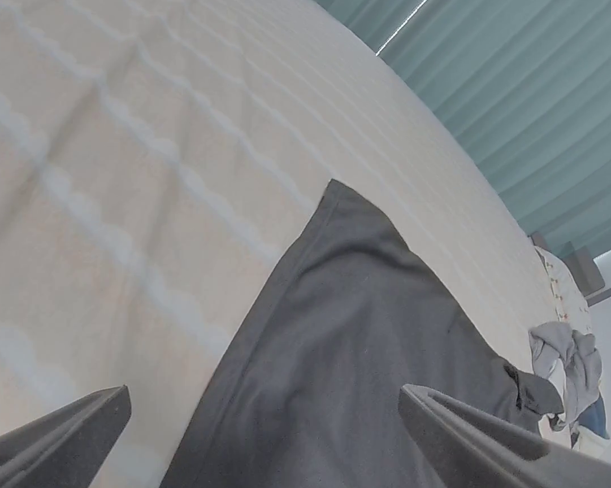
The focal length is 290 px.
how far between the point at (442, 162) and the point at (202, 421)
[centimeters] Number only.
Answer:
77.0
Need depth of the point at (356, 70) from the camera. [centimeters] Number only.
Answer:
66.8
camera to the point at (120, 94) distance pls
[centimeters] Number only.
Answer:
18.6
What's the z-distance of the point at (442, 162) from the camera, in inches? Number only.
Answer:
28.0
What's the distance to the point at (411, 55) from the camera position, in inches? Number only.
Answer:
50.8
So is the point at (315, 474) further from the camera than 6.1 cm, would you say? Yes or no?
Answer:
Yes
